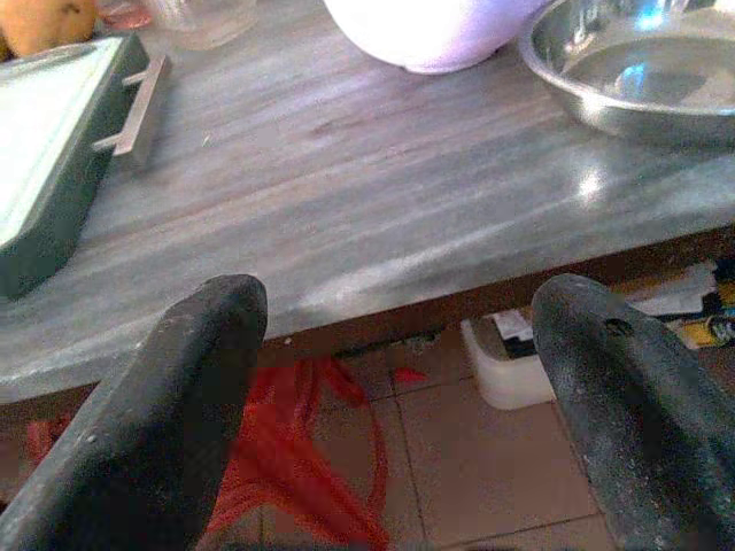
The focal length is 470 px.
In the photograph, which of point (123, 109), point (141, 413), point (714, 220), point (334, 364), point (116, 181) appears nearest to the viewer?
point (141, 413)

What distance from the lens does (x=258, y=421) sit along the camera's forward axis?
424 mm

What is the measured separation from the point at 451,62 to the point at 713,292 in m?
0.636

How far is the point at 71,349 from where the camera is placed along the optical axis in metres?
0.177

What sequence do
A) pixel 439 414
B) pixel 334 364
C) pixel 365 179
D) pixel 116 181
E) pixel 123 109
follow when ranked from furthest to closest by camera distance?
pixel 439 414 > pixel 334 364 > pixel 123 109 > pixel 116 181 > pixel 365 179

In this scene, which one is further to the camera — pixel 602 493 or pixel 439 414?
pixel 439 414

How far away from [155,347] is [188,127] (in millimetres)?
243

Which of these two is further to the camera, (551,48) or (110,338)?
(551,48)

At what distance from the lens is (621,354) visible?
0.069m

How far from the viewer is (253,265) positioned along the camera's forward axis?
187mm

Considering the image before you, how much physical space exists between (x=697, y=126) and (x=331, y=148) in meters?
0.151

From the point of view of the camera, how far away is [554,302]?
9.1cm

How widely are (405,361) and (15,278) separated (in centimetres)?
77.8

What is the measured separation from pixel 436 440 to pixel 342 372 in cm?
21.5

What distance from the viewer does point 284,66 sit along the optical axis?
1.021ft

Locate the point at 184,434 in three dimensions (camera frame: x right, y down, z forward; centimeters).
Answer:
(-2.6, 2.3, 6.4)

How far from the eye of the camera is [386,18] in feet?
0.714

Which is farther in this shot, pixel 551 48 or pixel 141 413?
pixel 551 48

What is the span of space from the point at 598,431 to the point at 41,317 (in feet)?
0.690

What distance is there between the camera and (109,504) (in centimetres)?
5.3

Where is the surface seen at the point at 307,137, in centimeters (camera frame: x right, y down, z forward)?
(-3.2, -7.0, 24.3)

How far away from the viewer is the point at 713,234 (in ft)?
0.561

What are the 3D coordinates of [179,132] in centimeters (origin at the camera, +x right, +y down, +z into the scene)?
(-11.3, -8.3, 27.7)
